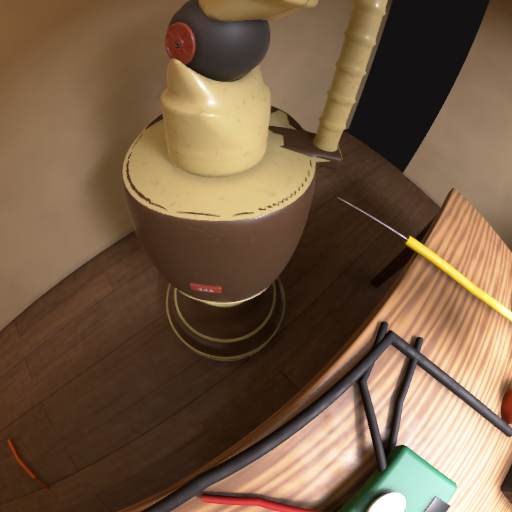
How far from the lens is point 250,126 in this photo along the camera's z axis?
0.924 feet

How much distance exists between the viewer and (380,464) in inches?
9.48

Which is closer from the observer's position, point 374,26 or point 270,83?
point 374,26

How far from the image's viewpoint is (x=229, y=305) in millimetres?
764

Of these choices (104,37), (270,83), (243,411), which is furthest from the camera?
(270,83)

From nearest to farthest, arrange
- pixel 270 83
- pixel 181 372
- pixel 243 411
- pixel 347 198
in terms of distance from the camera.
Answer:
pixel 243 411, pixel 181 372, pixel 270 83, pixel 347 198

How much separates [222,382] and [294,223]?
35.37 inches

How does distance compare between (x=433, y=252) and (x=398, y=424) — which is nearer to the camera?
(x=398, y=424)

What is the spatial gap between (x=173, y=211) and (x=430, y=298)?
0.55 metres

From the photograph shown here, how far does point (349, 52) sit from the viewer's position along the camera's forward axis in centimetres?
23.7

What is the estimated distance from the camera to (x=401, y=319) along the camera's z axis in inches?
16.28

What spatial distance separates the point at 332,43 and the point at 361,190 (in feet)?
3.75

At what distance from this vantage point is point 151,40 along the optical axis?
60.3cm

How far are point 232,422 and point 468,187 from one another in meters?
2.40

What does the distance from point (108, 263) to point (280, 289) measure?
0.98 meters

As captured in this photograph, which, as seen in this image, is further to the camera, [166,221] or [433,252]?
[433,252]

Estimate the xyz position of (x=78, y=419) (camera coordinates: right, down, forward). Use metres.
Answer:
(-0.878, 0.809, 0.766)

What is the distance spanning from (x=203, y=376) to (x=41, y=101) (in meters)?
1.31

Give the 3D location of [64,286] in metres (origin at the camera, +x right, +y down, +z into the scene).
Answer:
(-1.132, 0.180, 1.104)

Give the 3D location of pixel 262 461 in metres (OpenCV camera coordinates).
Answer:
(0.010, 0.315, 0.275)

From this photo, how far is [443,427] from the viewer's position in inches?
11.59

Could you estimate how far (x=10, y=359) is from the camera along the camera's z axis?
31.85 inches

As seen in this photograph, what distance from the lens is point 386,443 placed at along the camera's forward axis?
0.29 m
